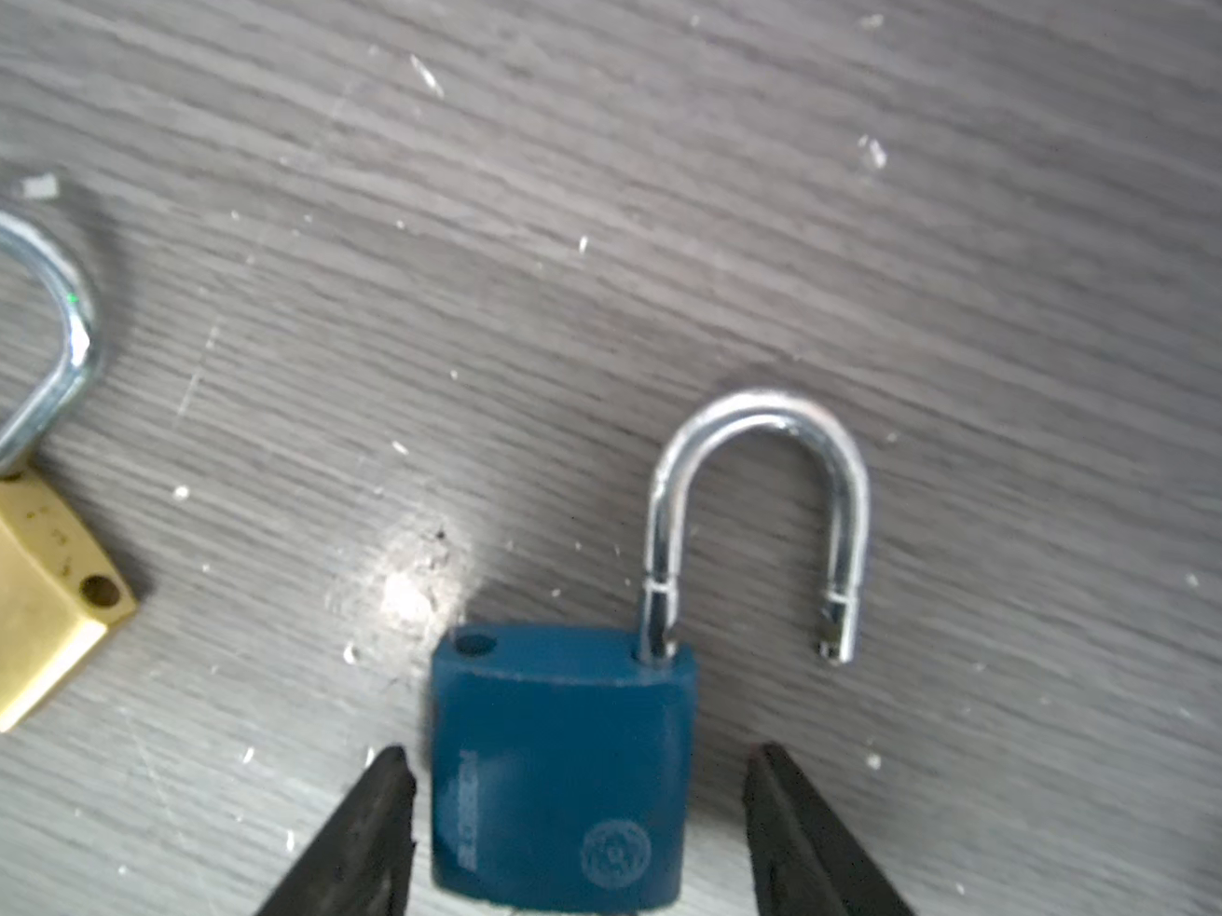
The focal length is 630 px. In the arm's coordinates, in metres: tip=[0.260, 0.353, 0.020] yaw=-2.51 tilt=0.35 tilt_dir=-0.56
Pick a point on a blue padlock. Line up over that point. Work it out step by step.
Blue padlock: at (564, 710)
Spot straight below the gripper: (577, 778)
Gap right in the picture ≈ 0.000 m
Gap up in the picture ≈ 0.015 m
Picture right, in the arm's axes = (cos(yaw), sin(yaw)) = (cos(-2.51), sin(-2.51)) = (-0.807, -0.590)
Picture up, in the arm's axes = (-sin(yaw), cos(yaw)) = (0.590, -0.807)
Move = gap right × picture right + gap up × picture up = 0.000 × (-0.807, -0.590) + 0.015 × (0.590, -0.807) = (0.009, -0.012) m
Goal = tip + move = (0.260, 0.353) + (0.009, -0.012) = (0.269, 0.341) m
Length of the move = √(0.009² + (-0.012)²) = 0.015 m
Lined up to begin with (within 0.02 m)? 0.015 < 0.02, so yes
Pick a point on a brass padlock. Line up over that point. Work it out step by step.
Brass padlock: at (5, 594)
Spot straight below the gripper: (577, 778)
Gap right in the picture ≈ -0.084 m
Gap up in the picture ≈ 0.027 m
Picture right, in the arm's axes = (cos(yaw), sin(yaw)) = (cos(-2.51), sin(-2.51)) = (-0.807, -0.590)
Picture up, in the arm's axes = (-sin(yaw), cos(yaw)) = (0.590, -0.807)
Move = gap right × picture right + gap up × picture up = -0.084 × (-0.807, -0.590) + 0.027 × (0.590, -0.807) = (0.084, 0.028) m
Goal = tip + move = (0.260, 0.353) + (0.084, 0.028) = (0.344, 0.381) m
Length of the move = √(0.084² + 0.028²) = 0.089 m
Lined up to begin with (within 0.02 m)? 0.089 ≥ 0.02, so no
